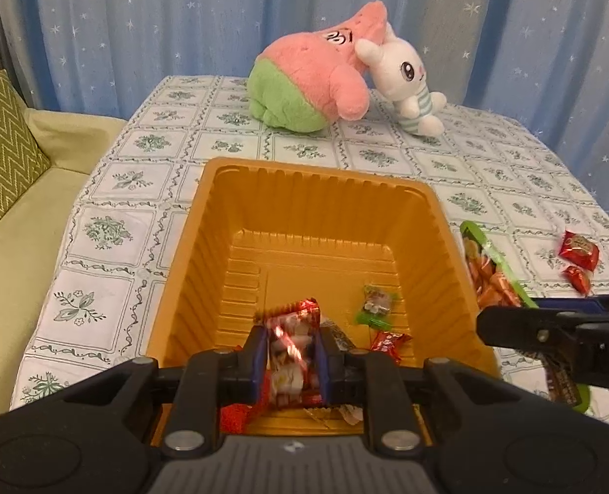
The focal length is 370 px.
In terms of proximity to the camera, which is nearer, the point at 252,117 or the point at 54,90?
the point at 252,117

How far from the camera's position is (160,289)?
291mm

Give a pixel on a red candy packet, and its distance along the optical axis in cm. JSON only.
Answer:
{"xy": [291, 328], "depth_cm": 15.5}

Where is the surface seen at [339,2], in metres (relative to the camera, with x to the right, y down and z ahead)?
(0.079, -0.532, 0.676)

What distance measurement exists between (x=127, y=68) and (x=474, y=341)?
105.3 centimetres

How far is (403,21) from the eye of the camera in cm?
70.0

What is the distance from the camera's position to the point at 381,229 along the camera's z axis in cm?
35.8

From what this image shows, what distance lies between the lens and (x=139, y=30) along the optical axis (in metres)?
0.776

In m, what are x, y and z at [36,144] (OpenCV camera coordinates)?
(-0.798, -0.306, 0.859)

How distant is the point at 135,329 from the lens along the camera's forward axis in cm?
26.0

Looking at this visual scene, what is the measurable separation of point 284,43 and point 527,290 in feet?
1.419

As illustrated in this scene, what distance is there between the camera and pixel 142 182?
38.5 centimetres

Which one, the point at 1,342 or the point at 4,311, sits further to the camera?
the point at 4,311

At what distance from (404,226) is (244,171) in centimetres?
16.0

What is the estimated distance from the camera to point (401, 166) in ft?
1.563

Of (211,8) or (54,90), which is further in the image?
(54,90)

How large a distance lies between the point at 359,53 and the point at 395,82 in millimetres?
65

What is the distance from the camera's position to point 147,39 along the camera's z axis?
2.603 feet

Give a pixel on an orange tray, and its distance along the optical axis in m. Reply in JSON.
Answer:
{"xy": [200, 249], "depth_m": 0.258}
